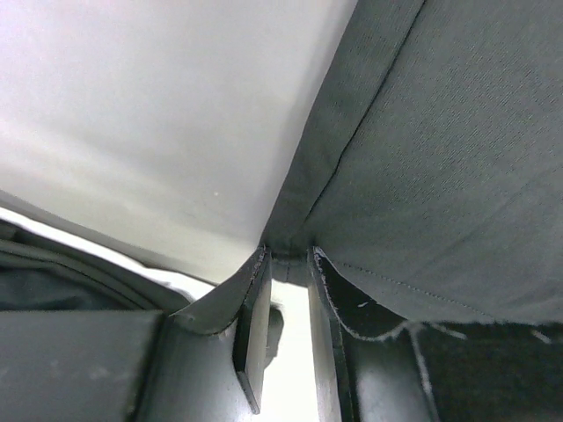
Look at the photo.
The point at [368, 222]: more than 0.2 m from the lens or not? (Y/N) N.
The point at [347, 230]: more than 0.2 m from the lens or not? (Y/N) N.
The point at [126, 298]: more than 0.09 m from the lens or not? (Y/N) Y.
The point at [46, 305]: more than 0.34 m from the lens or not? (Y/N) N.
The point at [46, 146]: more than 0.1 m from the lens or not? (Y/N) Y.
